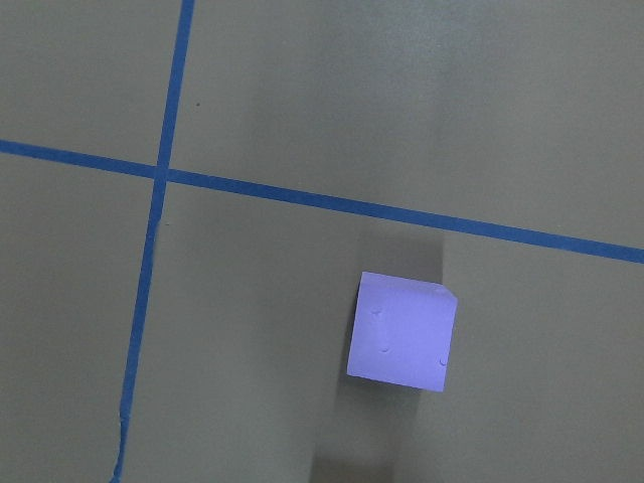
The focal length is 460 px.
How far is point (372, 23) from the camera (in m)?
0.340
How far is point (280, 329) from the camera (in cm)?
36.0
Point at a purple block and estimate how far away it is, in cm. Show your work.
Pixel: (404, 324)
Endpoints: (354, 324), (449, 339)
Span in the image = √((449 - 354)² + (339 - 324)²) = 96 px
Real span ≈ 6.0 cm
Depth = focal length · real span / span in the image = 460 · 6.0 / 96 = 28.8 cm
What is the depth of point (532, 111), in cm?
33.3
